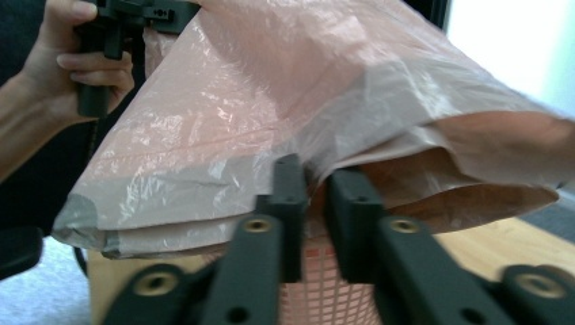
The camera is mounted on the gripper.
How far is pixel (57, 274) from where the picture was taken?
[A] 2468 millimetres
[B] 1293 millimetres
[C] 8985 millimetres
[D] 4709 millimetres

B

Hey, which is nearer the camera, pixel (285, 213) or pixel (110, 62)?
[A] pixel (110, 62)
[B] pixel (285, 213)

B

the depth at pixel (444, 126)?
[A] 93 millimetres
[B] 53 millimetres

A

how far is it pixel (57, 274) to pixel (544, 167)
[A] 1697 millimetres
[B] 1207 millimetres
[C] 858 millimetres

A

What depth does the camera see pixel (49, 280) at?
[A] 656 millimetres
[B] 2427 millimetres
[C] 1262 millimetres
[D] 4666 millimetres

C

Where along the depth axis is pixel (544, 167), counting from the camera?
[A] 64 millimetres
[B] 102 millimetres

B

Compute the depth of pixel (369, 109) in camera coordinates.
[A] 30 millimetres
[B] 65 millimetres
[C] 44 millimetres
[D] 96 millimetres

D

